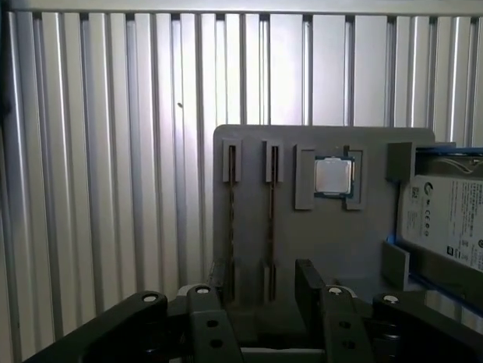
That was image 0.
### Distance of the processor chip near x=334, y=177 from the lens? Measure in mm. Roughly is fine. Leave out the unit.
276

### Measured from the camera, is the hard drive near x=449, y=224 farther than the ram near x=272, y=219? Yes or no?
No

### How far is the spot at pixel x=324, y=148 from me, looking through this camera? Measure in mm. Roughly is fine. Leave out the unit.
281

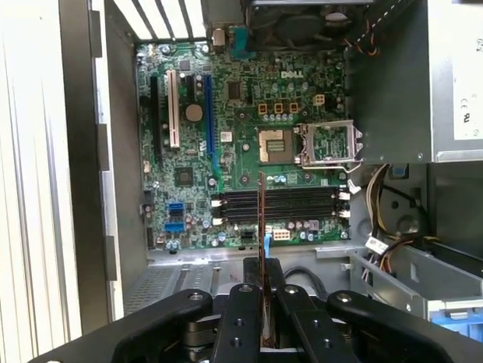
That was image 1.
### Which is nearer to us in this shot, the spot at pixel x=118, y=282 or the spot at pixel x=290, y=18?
spot at pixel x=118, y=282

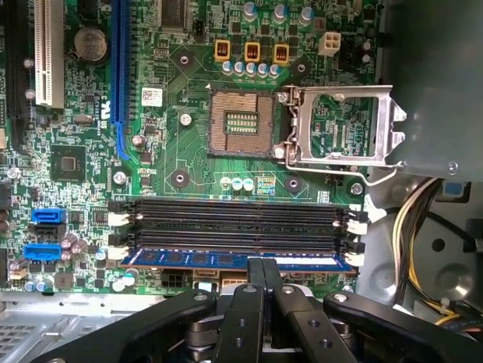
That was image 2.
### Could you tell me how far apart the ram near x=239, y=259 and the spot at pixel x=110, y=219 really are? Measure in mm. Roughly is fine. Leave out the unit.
82

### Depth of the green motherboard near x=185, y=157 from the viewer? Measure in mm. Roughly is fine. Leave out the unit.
201

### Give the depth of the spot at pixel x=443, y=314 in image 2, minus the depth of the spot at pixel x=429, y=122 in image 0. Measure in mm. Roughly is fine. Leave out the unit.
-96

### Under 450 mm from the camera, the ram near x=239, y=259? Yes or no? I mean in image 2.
Yes

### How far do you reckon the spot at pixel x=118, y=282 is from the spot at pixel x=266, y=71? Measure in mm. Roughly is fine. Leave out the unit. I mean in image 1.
276

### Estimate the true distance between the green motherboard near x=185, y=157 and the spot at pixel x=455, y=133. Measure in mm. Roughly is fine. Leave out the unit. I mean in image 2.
148

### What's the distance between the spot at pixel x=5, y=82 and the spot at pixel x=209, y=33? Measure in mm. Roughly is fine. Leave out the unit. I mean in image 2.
129

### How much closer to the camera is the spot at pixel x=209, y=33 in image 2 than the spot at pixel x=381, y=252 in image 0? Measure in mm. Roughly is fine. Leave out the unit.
98

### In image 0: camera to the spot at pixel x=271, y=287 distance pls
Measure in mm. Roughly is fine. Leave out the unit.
281

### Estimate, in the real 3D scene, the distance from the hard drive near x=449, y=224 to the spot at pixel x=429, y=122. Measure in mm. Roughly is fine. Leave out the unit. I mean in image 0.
116

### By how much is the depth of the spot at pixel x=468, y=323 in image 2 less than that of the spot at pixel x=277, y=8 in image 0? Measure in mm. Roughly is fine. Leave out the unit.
102

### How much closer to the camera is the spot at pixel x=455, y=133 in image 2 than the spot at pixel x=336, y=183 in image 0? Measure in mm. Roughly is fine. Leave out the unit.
135

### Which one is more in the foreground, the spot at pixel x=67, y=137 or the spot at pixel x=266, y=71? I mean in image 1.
spot at pixel x=67, y=137

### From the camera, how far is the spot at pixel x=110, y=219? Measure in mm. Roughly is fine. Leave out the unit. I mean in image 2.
184

